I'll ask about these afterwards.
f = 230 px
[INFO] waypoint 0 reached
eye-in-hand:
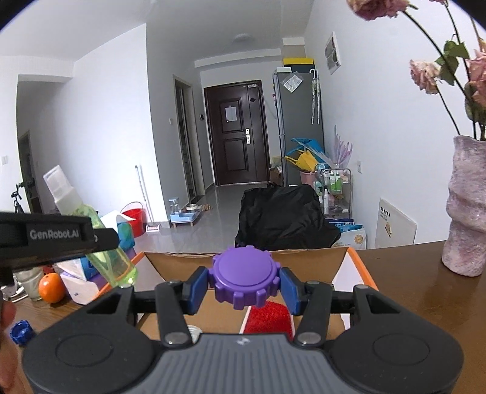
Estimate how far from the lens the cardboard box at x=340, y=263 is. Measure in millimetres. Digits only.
308
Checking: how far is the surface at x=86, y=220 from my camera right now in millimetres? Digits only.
105
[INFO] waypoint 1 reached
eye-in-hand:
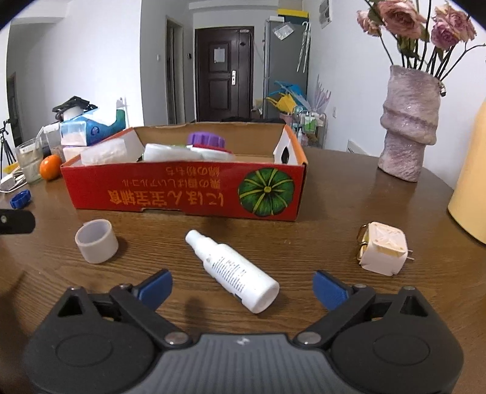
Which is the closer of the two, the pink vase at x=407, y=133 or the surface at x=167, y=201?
surface at x=167, y=201
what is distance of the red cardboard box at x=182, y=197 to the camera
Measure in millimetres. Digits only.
250
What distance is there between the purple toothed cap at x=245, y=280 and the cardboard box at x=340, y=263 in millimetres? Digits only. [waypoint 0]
231
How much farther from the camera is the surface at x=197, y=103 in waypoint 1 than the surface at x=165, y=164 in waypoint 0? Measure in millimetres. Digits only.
1480
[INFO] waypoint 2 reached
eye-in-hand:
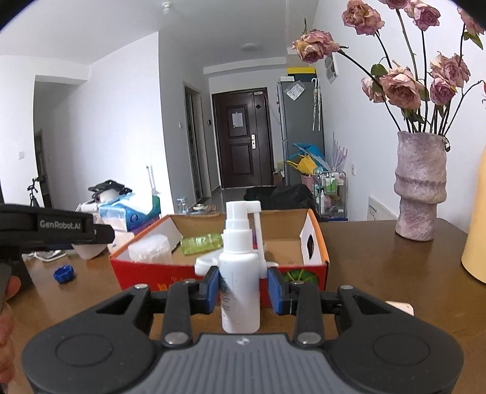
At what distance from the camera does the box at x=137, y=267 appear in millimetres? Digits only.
305
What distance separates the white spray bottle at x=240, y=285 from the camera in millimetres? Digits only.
135
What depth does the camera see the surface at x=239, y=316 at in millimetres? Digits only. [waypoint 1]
159
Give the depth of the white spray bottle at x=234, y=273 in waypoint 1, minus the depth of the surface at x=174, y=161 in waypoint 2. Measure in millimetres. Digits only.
-2751
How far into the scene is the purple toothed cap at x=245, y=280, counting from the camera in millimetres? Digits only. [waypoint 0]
128
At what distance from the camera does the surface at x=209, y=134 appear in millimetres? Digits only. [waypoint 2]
4341
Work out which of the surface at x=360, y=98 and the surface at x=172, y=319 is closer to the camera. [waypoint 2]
surface at x=172, y=319
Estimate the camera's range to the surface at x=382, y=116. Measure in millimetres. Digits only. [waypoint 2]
991
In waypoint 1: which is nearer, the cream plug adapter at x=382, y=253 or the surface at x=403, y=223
cream plug adapter at x=382, y=253
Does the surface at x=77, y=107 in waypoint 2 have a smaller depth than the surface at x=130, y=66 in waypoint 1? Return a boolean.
False
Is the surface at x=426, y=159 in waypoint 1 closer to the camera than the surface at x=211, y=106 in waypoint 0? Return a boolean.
True
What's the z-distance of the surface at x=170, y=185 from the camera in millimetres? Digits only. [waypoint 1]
243
